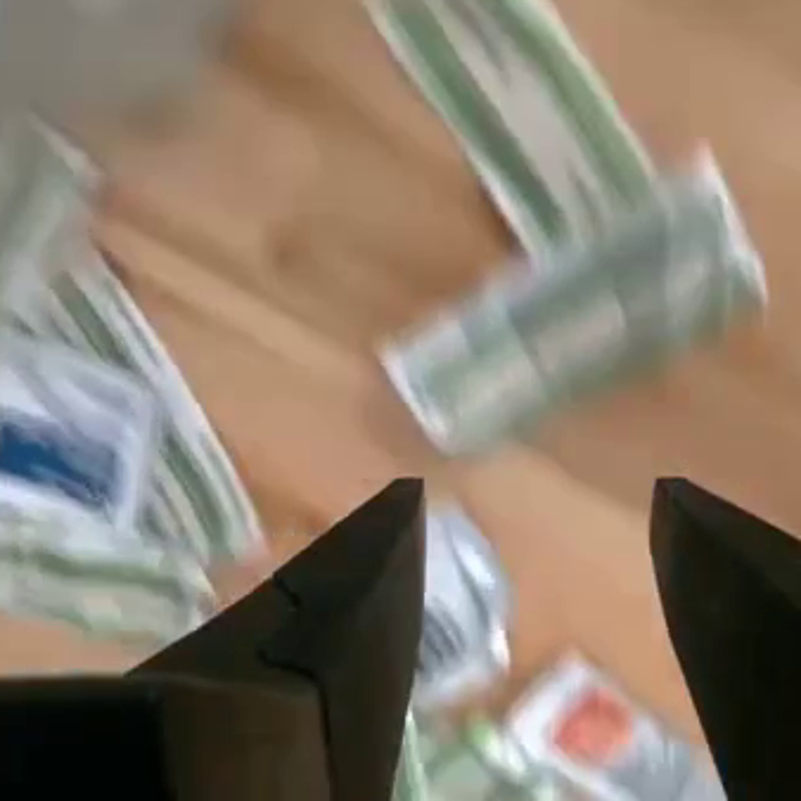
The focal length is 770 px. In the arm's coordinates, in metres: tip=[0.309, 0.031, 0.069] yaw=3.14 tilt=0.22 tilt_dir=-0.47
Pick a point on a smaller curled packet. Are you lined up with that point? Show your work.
Smaller curled packet: pixel (581, 726)
Spot straight below the gripper: (586, 368)
Error right in the picture ≈ 0.003 m
Error up in the picture ≈ -0.102 m
Picture right, in the arm's axes = (cos(yaw), sin(yaw)) = (cos(3.14), sin(3.14)) = (-1.000, 0.002)
Picture up, in the arm's axes = (-sin(yaw), cos(yaw)) = (-0.002, -1.000)
Move = error right × picture right + error up × picture up = 0.003 × (-1.000, 0.002) + (-0.102) × (-0.002, -1.000) = (-0.003, 0.102) m
Goal = tip + move = (0.309, 0.031) + (-0.003, 0.102) = (0.306, 0.133) m
Distance to move = √((-0.003)² + 0.102²) = 0.102 m
Lined up (within 0.02 m)? 0.102 ≥ 0.02, so no
